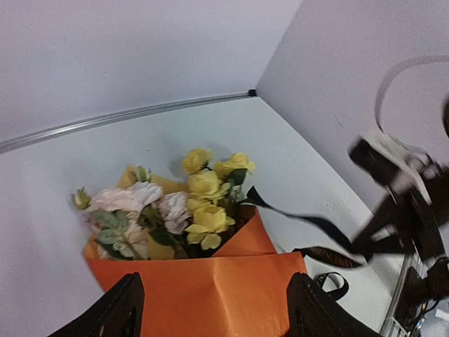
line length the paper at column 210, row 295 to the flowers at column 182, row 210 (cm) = 13.6
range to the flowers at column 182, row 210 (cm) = 33.9
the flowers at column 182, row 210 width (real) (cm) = 3.9
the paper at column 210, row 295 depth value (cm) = 23.3
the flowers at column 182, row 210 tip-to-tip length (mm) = 60
